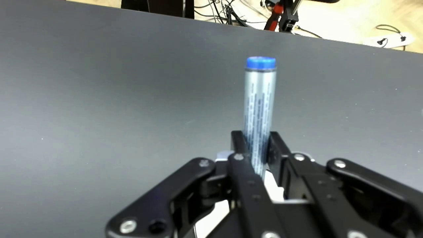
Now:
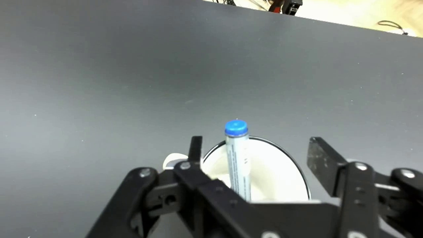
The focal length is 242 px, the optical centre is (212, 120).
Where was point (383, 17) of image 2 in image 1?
[381, 21]
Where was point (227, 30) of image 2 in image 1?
[225, 49]
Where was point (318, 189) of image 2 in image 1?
hidden
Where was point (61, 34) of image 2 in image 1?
[66, 58]
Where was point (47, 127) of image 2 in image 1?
[53, 151]
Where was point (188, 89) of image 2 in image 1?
[188, 110]
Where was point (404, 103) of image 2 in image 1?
[399, 119]
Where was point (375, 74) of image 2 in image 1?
[370, 91]
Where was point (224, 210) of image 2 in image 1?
on the gripper
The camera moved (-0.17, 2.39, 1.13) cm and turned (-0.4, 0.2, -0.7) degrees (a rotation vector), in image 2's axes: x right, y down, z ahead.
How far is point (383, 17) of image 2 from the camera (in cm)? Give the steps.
In image 1: (381, 21)
Lens distortion: small
Without the rotation = (381, 21) rotated by (0.4, -0.2, 0.7) degrees = (381, 21)
Disparity in y = 21 - 17 = 4 px, too small to triangulate
Depth ≈ 157.8 cm
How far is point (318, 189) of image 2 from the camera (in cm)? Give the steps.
In image 1: hidden, so can't triangulate
Depth ≈ 28.5 cm
